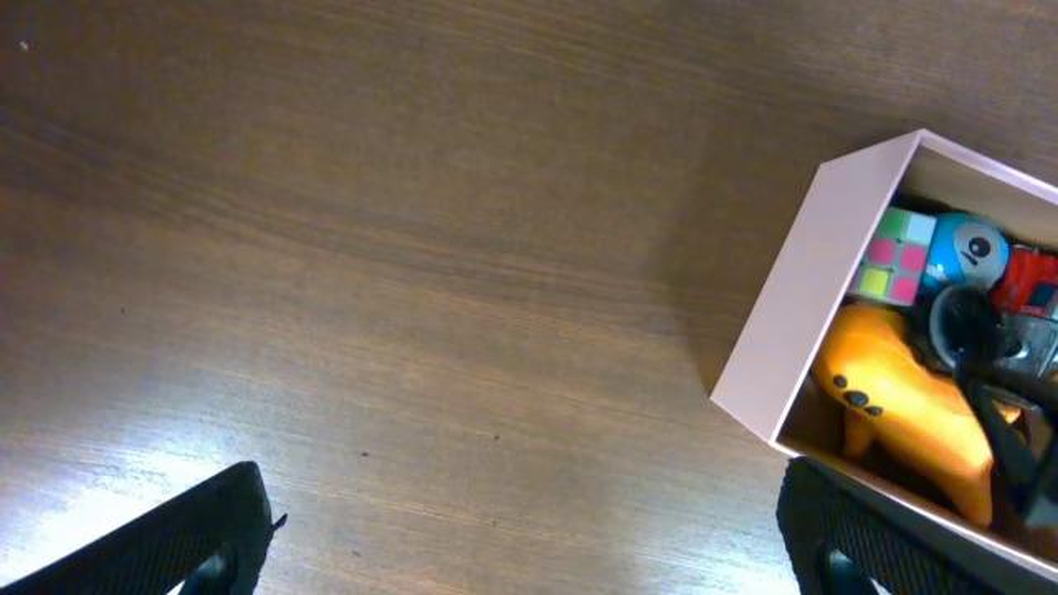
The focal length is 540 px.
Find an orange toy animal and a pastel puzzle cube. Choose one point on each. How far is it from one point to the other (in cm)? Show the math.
Orange toy animal: at (910, 412), depth ≈ 32.5 cm
Pastel puzzle cube: at (890, 270), depth ≈ 32.9 cm
Gap across the image ≈ 8.8 cm
Depth gap = 32.9 − 32.5 = 0.4 cm
Straight-line distance = √(gap across the image² + depth gap²) = √(8.8² + 0.4²) = 8.8 cm
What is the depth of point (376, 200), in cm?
39.1
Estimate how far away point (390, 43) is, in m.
0.385
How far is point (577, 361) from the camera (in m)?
0.394
